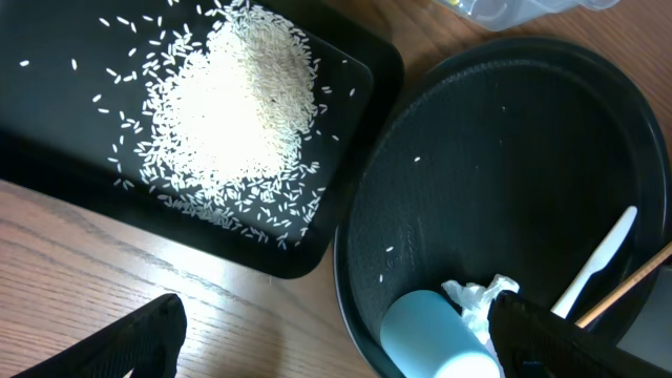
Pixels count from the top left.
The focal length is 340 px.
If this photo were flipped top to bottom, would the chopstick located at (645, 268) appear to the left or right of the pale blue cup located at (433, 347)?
right
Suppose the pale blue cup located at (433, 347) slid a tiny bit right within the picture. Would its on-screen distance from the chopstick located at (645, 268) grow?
no
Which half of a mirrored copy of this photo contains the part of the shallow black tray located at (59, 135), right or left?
right
